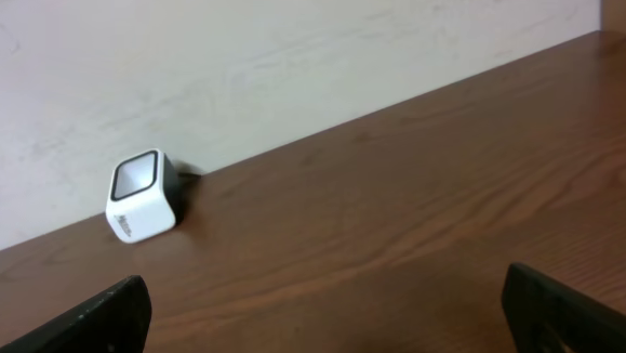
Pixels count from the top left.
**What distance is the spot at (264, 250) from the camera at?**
around 391 millimeters

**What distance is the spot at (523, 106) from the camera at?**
around 452 millimeters

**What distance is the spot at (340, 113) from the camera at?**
around 598 millimeters

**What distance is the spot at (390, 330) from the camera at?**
around 260 millimeters

